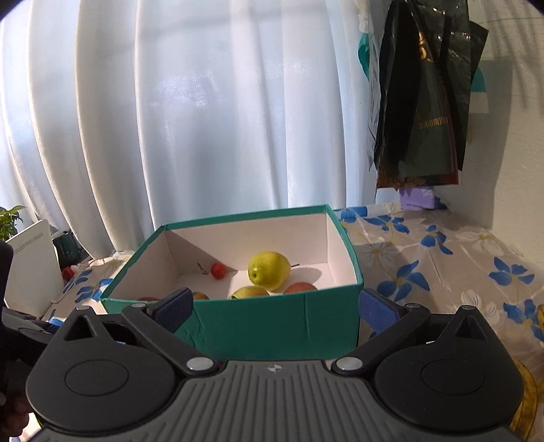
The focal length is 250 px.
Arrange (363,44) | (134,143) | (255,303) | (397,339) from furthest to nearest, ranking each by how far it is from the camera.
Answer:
(134,143) > (363,44) > (255,303) > (397,339)

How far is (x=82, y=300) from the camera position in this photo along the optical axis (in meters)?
0.395

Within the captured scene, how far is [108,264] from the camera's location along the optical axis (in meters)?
0.525

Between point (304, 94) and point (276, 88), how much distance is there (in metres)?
0.064

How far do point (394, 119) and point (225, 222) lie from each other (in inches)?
12.54

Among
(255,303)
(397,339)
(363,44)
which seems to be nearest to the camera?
(397,339)

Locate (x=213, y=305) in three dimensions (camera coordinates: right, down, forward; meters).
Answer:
(-0.055, 0.069, 0.218)

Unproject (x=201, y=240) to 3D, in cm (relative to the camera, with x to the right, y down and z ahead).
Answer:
(-12.5, 1.9, 42.2)

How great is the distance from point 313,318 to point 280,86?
496 mm

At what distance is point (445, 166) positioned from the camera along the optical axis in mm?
309

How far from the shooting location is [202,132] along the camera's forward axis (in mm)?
526

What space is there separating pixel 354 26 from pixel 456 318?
62.3 cm

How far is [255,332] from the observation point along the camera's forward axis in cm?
23.3

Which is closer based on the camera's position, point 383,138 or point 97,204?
point 383,138

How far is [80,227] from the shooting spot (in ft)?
1.709

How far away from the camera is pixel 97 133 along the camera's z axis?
1.479ft

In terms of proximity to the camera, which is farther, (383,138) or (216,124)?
(216,124)

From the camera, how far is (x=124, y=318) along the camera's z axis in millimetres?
73

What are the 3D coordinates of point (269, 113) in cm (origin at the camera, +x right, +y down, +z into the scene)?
(-1.2, -26.2, 53.7)

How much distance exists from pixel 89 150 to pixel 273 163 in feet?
1.468

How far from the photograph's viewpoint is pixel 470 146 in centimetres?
42.5

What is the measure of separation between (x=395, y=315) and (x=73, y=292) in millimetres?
612

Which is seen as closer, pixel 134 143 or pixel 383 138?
pixel 383 138
